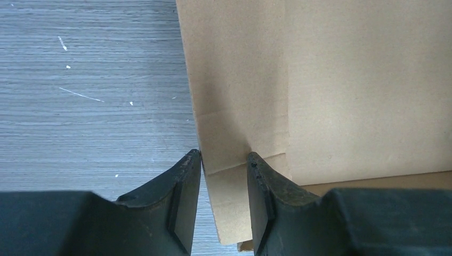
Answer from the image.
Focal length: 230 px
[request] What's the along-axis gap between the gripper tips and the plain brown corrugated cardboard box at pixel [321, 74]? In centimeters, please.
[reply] 7.3 centimeters
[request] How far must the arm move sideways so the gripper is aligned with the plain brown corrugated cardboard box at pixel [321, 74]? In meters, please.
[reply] 0.081 meters right
